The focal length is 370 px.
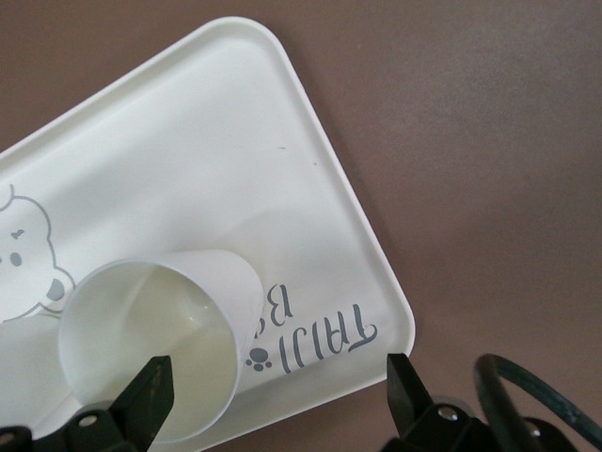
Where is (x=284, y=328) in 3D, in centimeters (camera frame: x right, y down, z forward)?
(-1.1, 6.1, 22.1)

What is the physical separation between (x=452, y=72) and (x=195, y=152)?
0.152 meters

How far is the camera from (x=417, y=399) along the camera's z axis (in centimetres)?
11.4

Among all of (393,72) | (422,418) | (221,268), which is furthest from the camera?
(393,72)

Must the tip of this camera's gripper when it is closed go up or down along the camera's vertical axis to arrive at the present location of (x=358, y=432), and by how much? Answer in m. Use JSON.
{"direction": "down", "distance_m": 0.067}

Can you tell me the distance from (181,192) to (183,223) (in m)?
0.019

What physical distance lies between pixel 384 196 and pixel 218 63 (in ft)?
0.401

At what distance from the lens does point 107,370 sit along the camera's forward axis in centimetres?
16.9

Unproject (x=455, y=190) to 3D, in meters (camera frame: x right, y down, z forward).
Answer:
(0.085, -0.020, 0.202)

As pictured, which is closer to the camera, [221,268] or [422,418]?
[422,418]

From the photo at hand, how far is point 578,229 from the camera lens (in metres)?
0.195

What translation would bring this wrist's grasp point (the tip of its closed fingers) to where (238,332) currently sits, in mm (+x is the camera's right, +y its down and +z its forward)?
(-17, -15, -9)

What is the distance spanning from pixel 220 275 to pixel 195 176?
78 mm

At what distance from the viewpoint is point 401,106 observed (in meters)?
0.201

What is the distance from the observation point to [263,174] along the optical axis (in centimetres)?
21.3

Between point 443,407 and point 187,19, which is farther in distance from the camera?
point 187,19

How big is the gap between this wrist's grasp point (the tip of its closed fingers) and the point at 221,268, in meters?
0.051

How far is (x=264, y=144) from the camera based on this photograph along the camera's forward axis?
0.693 feet

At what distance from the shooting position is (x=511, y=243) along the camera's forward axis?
200mm

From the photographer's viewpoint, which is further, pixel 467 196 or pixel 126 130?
pixel 126 130

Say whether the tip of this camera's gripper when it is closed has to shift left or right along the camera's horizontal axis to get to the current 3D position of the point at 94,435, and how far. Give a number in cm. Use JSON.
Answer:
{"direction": "left", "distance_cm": 4.5}

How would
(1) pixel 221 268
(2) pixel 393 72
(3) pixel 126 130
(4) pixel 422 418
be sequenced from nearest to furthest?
(4) pixel 422 418
(1) pixel 221 268
(2) pixel 393 72
(3) pixel 126 130

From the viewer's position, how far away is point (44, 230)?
0.776 feet

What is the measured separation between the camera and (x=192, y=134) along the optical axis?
216 mm

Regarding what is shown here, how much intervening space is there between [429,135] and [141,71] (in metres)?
0.166

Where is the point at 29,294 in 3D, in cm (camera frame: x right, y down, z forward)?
(-18.5, 4.5, 24.3)

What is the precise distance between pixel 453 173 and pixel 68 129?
231 mm
